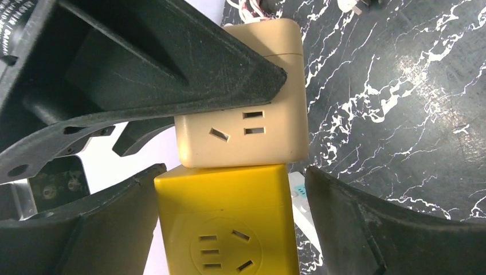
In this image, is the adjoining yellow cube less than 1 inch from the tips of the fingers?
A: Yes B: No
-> B
